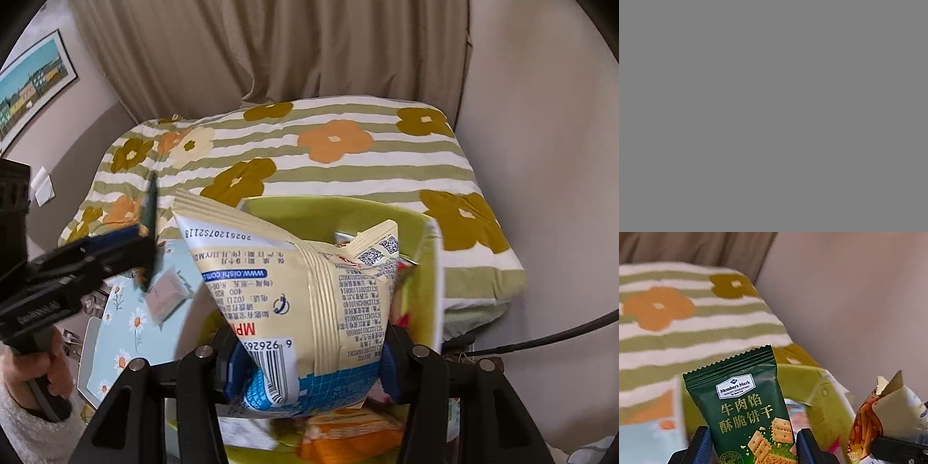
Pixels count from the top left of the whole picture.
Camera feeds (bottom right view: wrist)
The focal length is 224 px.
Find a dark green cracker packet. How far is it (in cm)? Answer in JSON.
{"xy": [751, 423], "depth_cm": 11.8}
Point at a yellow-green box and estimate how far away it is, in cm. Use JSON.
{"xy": [798, 376], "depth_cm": 35.7}
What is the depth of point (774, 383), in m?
0.12
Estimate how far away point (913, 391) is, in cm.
62.3
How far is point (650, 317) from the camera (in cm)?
74.8
